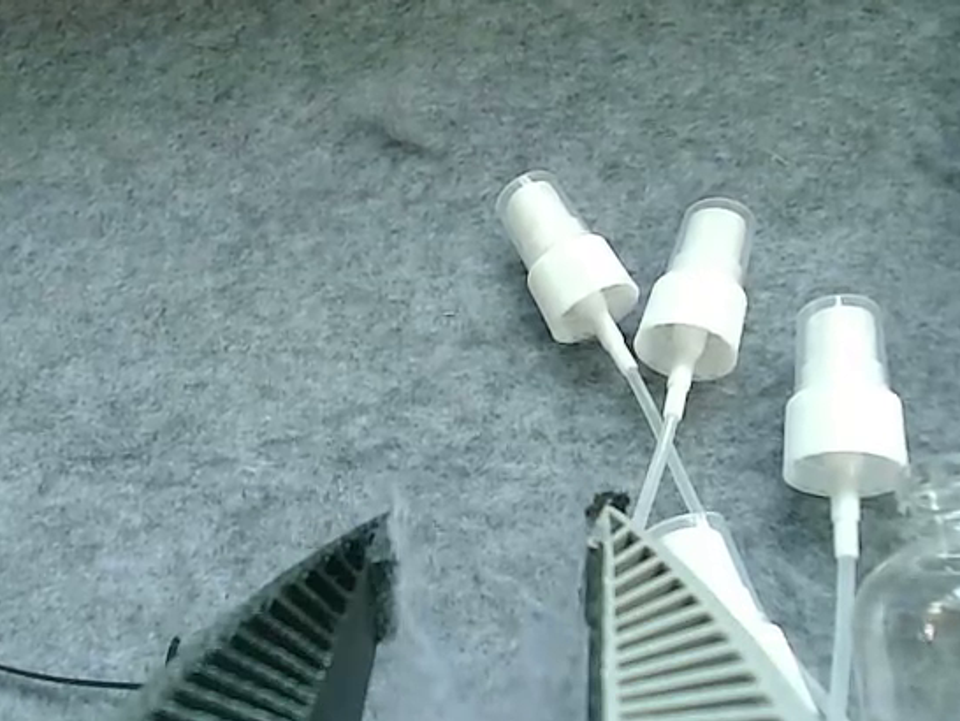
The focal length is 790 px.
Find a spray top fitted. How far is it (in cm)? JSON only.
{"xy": [577, 276], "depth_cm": 18.7}
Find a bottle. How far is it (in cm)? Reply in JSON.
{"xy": [916, 632], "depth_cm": 15.7}
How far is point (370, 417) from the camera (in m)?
0.205
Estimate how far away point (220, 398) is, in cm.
21.8
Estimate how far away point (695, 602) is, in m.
0.104
